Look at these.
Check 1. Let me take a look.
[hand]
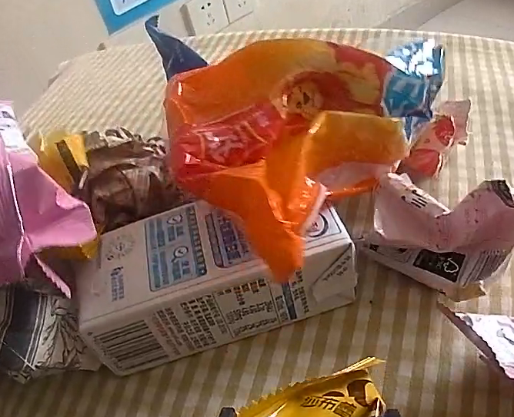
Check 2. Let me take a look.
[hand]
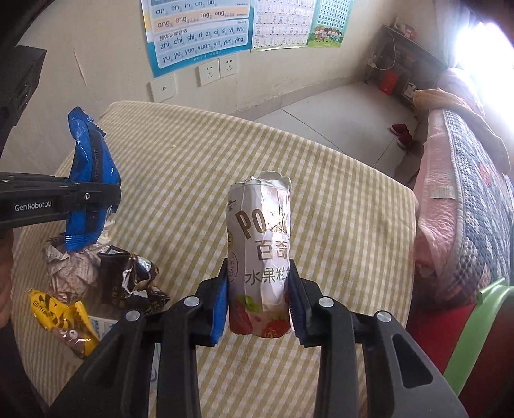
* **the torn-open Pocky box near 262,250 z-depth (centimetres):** 9.8
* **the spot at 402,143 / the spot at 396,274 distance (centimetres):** 123.9
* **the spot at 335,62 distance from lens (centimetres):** 95.8
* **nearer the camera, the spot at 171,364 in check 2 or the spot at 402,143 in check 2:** spot at 171,364 in check 2
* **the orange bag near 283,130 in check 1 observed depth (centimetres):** 17.2
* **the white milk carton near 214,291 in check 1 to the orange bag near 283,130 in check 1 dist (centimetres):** 6.4
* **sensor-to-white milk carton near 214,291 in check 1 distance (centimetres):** 17.1
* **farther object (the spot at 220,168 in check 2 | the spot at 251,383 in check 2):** spot at 220,168 in check 2
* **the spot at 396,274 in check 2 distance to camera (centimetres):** 16.6
